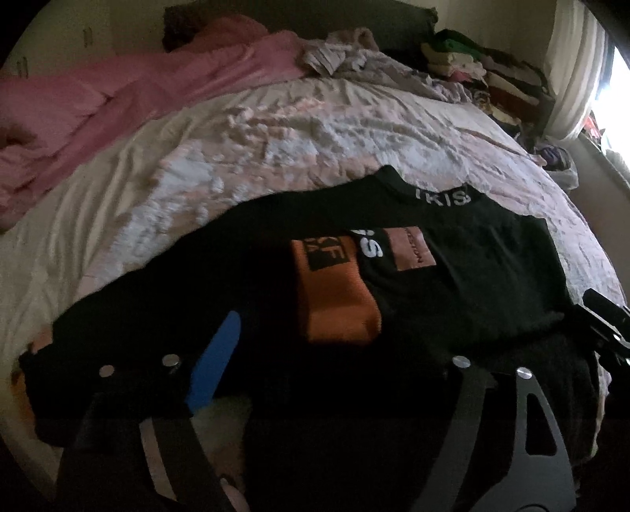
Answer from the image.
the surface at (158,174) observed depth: 0.266 m
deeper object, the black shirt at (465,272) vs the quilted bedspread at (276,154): the quilted bedspread
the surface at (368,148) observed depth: 0.343 m
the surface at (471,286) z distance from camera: 0.182 m
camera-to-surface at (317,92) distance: 0.569 m
